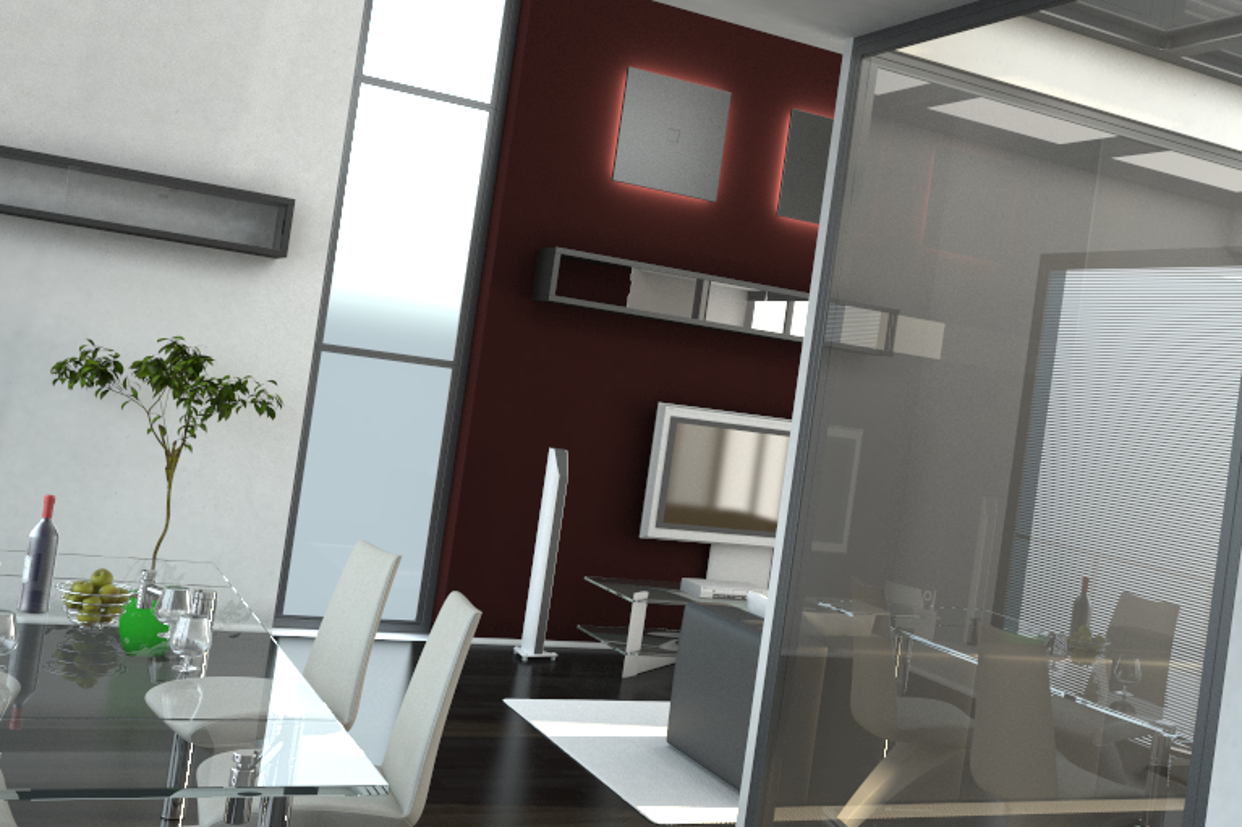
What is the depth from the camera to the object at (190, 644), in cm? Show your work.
Edges: (186, 614), (186, 673)
Physical span across the view: about 14.6 cm
Span in pixels = 673 - 614 = 59 px
Focal length: about 1440 px
Distance = focal length * physical span / span in pixels = 1440 * 14.6 / 59 = 356.3 cm
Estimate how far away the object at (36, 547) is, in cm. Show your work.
Edges: (50, 494), (32, 614)
Physical span across the view: about 33.7 cm
Span in pixels = sqrt((50 - 32)^2 + (614 - 494)^2) = 121 px
Distance = focal length * physical span / span in pixels = 1440 * 33.7 / 121 = 401.1 cm
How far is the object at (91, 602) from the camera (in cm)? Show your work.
Edges: (60, 590), (132, 599)
Physical span across the view: about 19.8 cm
Span in pixels = sqrt((132 - 60)^2 + (599 - 590)^2) = 73 px
Distance = focal length * physical span / span in pixels = 1440 * 19.8 / 73 = 390.6 cm
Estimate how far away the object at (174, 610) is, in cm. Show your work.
Edges: (173, 585), (173, 630)
Physical span across the view: about 12.1 cm
Span in pixels = 630 - 585 = 45 px
Distance = focal length * physical span / span in pixels = 1440 * 12.1 / 45 = 387.2 cm
